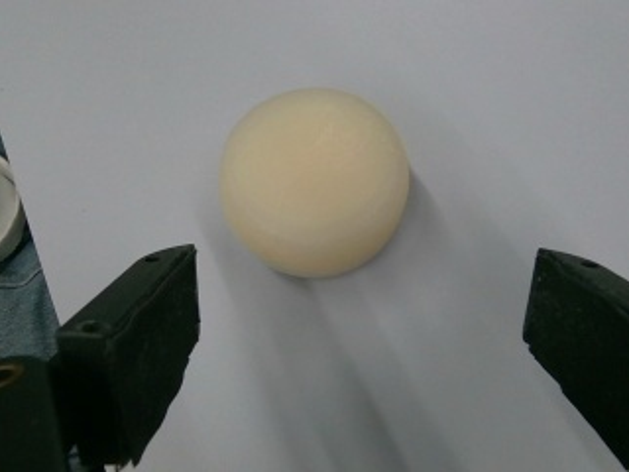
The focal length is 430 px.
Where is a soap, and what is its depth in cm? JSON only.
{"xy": [313, 181], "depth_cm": 13.2}
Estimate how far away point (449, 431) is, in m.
0.14
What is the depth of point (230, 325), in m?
0.16
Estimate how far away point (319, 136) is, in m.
0.14
